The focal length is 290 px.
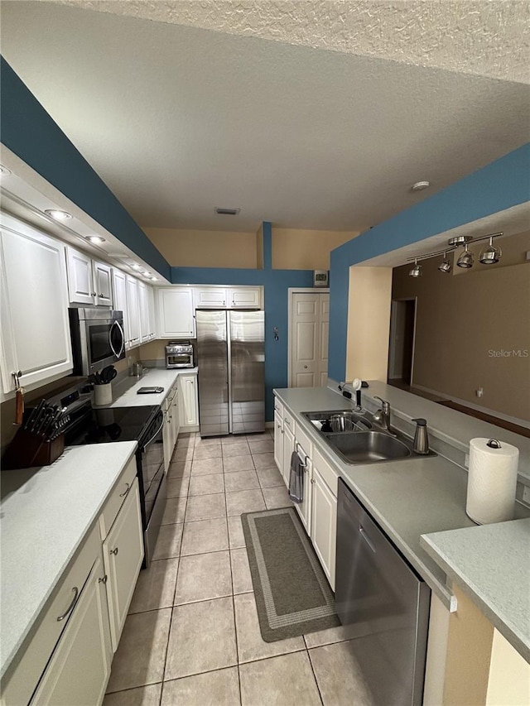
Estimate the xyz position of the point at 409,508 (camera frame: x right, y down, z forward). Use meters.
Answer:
(0.58, 0.63, 1.17)

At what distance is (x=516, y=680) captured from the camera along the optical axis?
67cm

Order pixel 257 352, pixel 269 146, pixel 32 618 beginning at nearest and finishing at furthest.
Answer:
pixel 32 618 < pixel 269 146 < pixel 257 352

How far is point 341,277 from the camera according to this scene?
285 cm

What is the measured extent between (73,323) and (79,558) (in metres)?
1.20

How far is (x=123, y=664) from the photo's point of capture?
1408mm

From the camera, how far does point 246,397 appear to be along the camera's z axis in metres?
3.97

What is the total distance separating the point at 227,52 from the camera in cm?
132

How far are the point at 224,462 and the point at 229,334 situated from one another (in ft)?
5.16

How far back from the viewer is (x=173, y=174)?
249cm

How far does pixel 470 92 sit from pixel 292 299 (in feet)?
9.26

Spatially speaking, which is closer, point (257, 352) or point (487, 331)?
point (257, 352)

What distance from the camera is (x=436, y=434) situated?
1.66m

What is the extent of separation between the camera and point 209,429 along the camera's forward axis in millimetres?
3963

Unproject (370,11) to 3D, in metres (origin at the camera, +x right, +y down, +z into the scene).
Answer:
(0.24, -0.79, 0.66)

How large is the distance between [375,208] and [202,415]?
333 cm

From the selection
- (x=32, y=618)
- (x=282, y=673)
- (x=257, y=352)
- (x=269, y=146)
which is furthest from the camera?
(x=257, y=352)

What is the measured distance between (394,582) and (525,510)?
0.61 metres

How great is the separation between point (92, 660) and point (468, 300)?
643 centimetres

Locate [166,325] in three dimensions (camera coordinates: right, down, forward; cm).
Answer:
(-135, -38, 398)

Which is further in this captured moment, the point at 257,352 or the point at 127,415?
the point at 257,352

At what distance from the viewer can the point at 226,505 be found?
258 cm

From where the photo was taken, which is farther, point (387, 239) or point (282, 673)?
point (387, 239)
